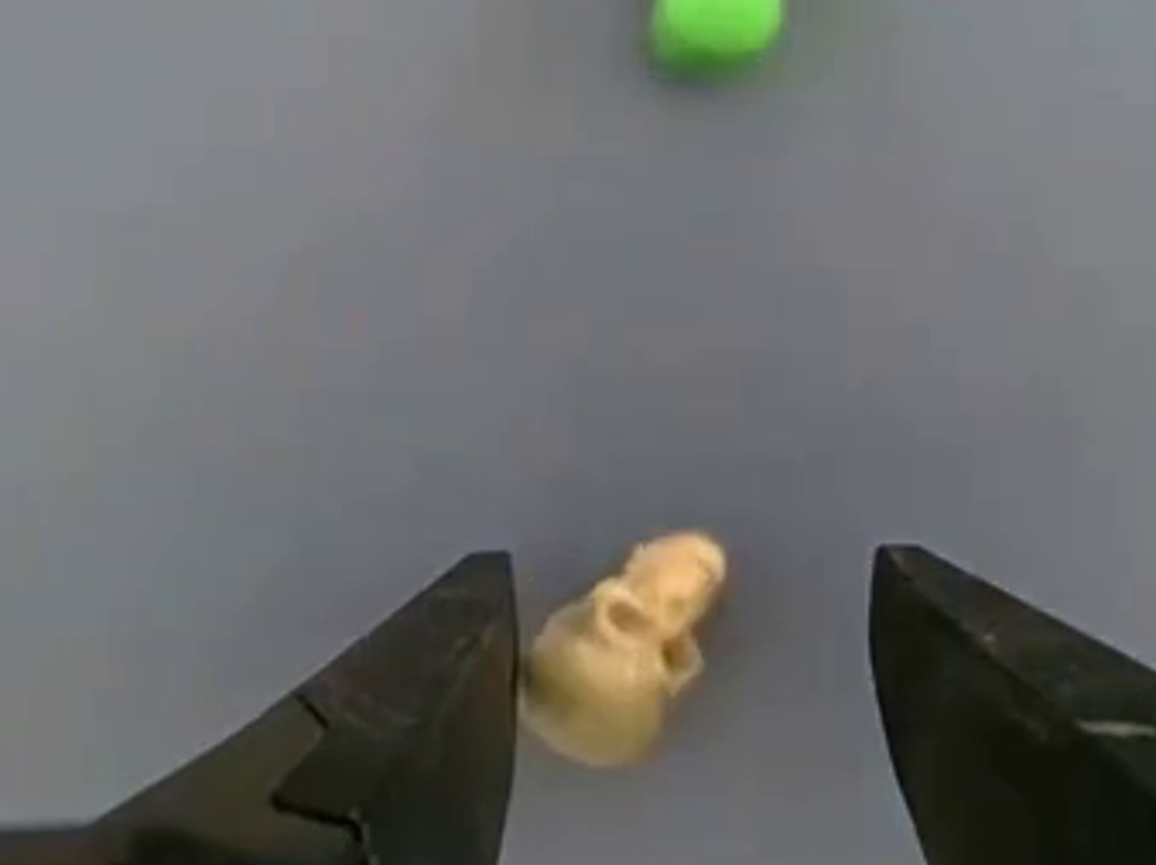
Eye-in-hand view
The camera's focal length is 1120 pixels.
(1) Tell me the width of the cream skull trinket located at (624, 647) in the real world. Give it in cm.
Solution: 1.4 cm
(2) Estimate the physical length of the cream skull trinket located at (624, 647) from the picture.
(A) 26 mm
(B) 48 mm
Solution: (A)
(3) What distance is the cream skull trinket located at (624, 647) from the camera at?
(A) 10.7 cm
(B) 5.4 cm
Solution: (A)
